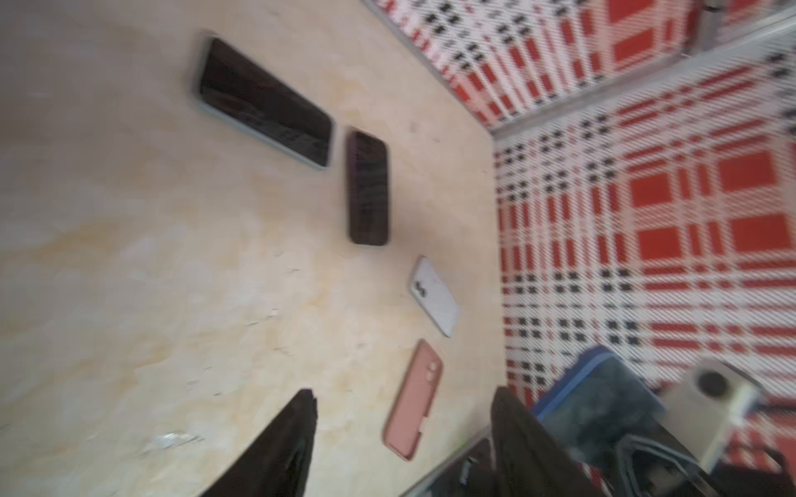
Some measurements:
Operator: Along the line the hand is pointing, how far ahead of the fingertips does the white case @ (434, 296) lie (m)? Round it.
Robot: Approximately 0.35 meters.
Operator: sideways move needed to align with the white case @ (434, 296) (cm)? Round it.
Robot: 6 centimeters to the right to line up with the white case @ (434, 296).
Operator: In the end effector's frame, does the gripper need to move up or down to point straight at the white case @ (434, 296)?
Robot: In the end effector's frame, the vertical direction toward the white case @ (434, 296) is down.
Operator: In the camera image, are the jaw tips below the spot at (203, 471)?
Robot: No.
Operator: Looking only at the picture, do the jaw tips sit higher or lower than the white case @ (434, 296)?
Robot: The jaw tips are lower in the picture.
